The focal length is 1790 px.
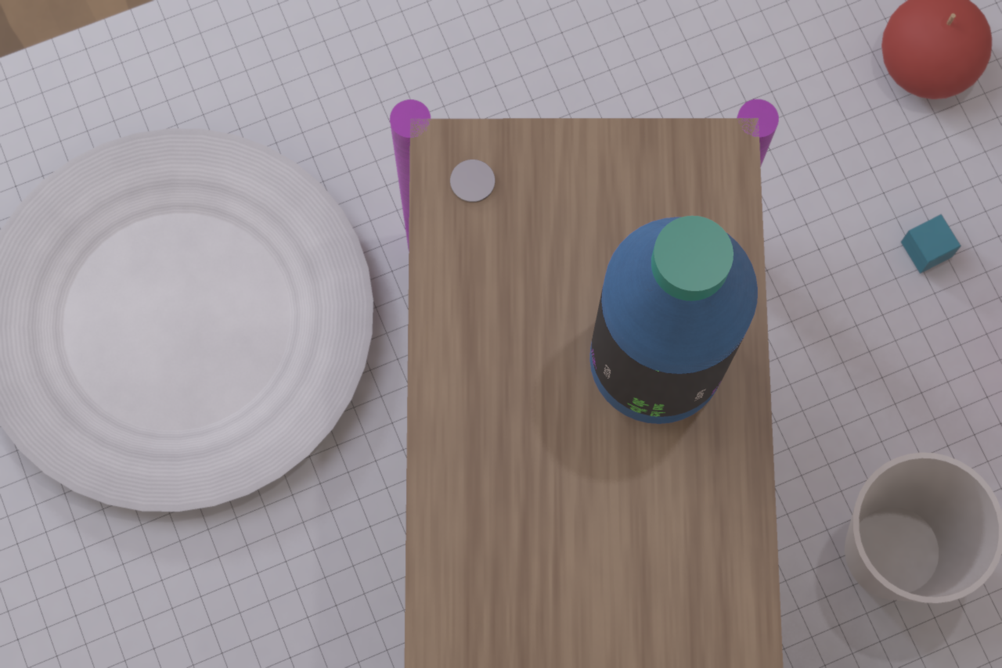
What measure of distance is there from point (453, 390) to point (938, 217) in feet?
1.162

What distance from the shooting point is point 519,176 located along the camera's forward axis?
2.782 feet

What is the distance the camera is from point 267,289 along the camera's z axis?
1.031m

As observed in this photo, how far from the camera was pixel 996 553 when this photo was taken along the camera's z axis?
91.2cm

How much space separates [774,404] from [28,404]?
42.2 cm

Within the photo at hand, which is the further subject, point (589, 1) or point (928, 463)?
point (589, 1)

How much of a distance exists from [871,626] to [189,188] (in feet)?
1.515

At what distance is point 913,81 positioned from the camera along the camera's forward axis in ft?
3.391

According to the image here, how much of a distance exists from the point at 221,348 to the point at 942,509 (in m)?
0.412

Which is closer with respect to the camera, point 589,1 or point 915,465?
point 915,465

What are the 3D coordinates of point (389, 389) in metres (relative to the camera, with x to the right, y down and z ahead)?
(-0.064, 0.032, 1.020)

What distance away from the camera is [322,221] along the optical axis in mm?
1032

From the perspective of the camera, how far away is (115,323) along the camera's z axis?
40.36 inches

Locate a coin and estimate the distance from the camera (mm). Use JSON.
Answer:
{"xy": [472, 181], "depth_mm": 845}

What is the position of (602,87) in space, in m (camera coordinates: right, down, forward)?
(0.061, -0.148, 1.070)

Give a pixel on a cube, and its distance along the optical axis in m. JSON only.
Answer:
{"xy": [930, 243], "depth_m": 1.021}

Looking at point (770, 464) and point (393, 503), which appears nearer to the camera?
point (770, 464)

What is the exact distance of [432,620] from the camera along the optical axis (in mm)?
792

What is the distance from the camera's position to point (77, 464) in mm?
993
